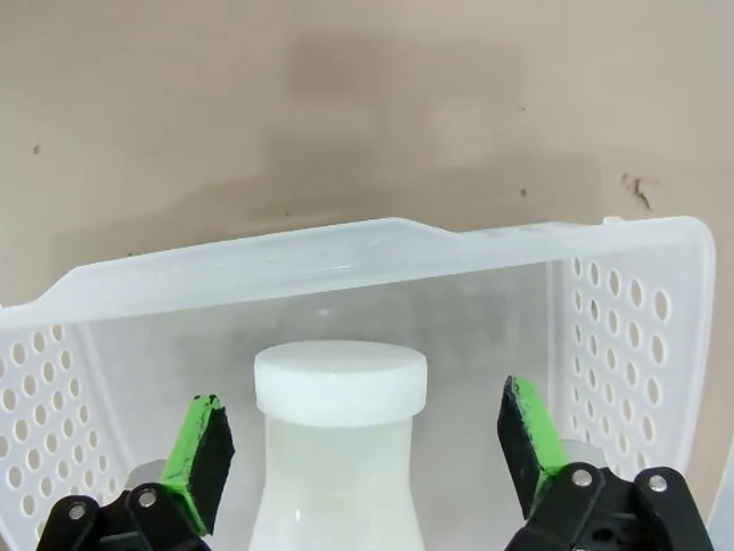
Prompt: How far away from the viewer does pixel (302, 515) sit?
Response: 125 mm

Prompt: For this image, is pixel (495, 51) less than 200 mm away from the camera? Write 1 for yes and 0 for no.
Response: 1

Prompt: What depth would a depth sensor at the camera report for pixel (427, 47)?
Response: 153 mm

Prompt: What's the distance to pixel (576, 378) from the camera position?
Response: 167 mm

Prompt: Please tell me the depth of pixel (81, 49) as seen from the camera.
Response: 150 mm

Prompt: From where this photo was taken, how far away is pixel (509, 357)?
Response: 176 mm

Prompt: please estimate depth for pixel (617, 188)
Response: 164 mm

